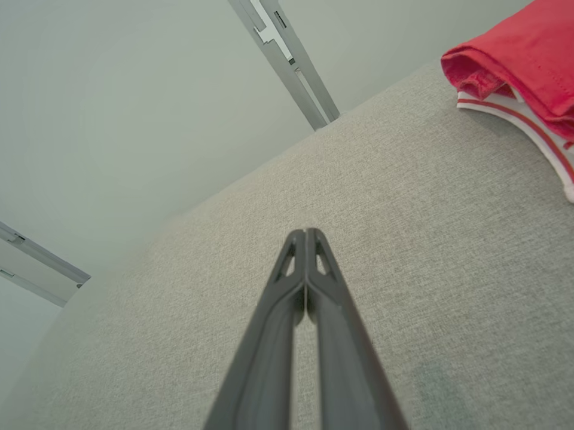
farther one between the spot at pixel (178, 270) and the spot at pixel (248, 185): the spot at pixel (248, 185)
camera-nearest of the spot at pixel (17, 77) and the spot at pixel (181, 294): the spot at pixel (181, 294)
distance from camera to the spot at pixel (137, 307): 36.7 centimeters
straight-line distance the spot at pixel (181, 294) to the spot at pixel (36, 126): 73.0 centimeters
